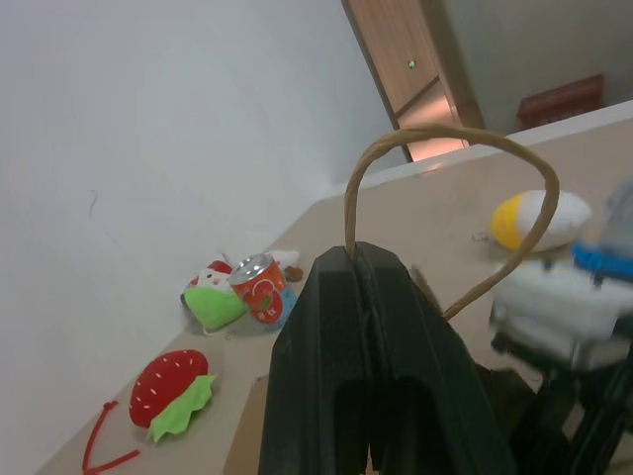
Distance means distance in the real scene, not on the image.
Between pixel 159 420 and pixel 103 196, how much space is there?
35.5 centimetres

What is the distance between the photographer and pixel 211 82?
792 mm

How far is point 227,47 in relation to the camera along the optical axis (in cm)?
83.2

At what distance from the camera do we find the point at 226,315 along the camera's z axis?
56.3 centimetres

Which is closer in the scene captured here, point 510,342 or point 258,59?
point 510,342

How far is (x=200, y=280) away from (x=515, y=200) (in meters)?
0.441

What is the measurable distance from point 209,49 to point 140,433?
705mm

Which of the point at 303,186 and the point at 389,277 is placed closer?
the point at 389,277

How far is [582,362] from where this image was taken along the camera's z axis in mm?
159

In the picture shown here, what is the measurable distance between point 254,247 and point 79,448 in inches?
16.76

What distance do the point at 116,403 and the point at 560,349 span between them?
0.559m

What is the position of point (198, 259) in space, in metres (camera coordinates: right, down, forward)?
(-0.210, 0.041, 0.694)

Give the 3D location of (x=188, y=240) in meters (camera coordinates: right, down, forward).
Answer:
(-0.225, 0.007, 0.687)

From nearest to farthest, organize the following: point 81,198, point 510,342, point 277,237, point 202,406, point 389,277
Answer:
point 389,277 → point 510,342 → point 202,406 → point 81,198 → point 277,237

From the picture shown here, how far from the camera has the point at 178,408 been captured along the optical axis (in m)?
0.416

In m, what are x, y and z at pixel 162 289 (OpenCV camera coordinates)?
(-0.250, 0.085, 0.635)

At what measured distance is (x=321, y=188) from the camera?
96.6 cm

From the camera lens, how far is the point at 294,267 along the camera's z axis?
2.019ft

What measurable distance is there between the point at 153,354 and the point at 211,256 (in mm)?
192

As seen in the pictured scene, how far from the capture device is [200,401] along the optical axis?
422mm

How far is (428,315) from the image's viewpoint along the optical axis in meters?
0.067

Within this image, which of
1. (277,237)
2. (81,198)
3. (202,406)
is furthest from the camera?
(277,237)

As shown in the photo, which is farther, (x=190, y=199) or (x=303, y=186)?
(x=303, y=186)
